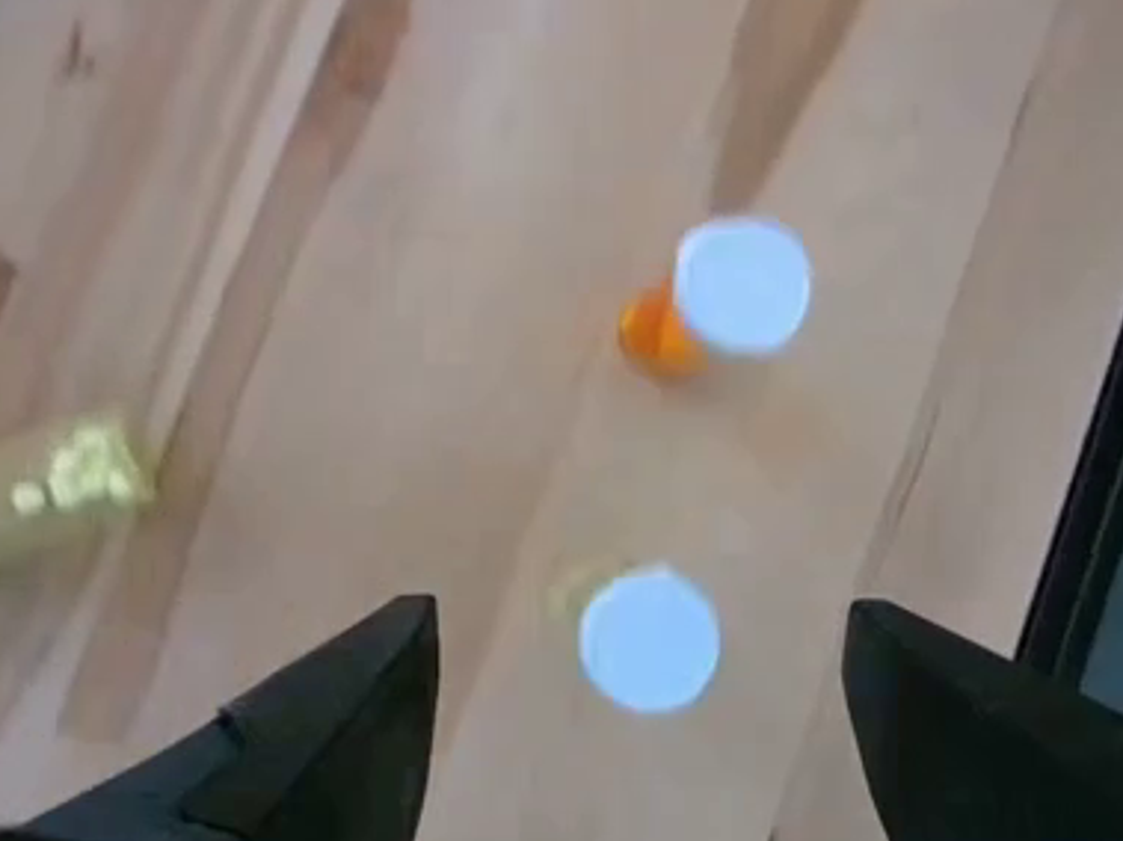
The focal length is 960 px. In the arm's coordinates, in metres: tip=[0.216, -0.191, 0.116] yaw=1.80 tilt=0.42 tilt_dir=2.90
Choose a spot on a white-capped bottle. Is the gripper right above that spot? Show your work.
White-capped bottle: at (650, 644)
Spot straight below the gripper: (507, 564)
Gap right in the picture ≈ 0.019 m
Gap up in the picture ≈ -0.011 m
Picture right, in the arm's axes = (cos(yaw), sin(yaw)) = (cos(1.80), sin(1.80)) = (-0.227, 0.974)
Picture up, in the arm's axes = (-sin(yaw), cos(yaw)) = (-0.974, -0.227)
Move = gap right × picture right + gap up × picture up = 0.019 × (-0.227, 0.974) + (-0.011) × (-0.974, -0.227) = (0.006, 0.021) m
Goal = tip + move = (0.216, -0.191) + (0.006, 0.021) = (0.222, -0.170) m
Distance to move = √(0.006² + 0.021²) = 0.022 m
Lined up (within 0.02 m)? 0.022 ≥ 0.02, so no
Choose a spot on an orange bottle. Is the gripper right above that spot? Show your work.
Orange bottle: at (730, 291)
Spot straight below the gripper: (507, 564)
Gap right in the picture ≈ 0.035 m
Gap up in the picture ≈ 0.058 m
Picture right, in the arm's axes = (cos(yaw), sin(yaw)) = (cos(1.80), sin(1.80)) = (-0.227, 0.974)
Picture up, in the arm's axes = (-sin(yaw), cos(yaw)) = (-0.974, -0.227)
Move = gap right × picture right + gap up × picture up = 0.035 × (-0.227, 0.974) + 0.058 × (-0.974, -0.227) = (-0.064, 0.021) m
Goal = tip + move = (0.216, -0.191) + (-0.064, 0.021) = (0.152, -0.170) m
Distance to move = √((-0.064)² + 0.021²) = 0.067 m
Lined up (within 0.02 m)? 0.067 ≥ 0.02, so no
